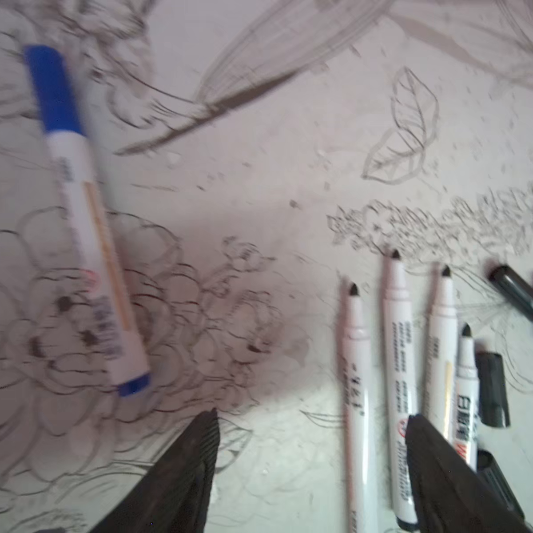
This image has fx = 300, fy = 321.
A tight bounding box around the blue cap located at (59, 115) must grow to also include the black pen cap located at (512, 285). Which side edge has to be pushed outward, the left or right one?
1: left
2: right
2
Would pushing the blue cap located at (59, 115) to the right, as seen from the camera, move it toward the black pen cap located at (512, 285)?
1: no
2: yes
2
